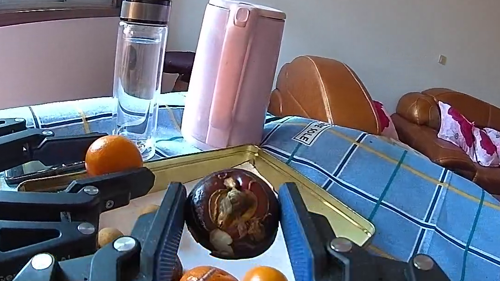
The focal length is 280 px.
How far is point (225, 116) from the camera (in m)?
0.354
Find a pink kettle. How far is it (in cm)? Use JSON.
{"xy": [235, 62], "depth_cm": 32.8}
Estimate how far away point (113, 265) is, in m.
0.066
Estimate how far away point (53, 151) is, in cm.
14.9
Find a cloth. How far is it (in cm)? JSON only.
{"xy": [413, 195], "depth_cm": 33.0}
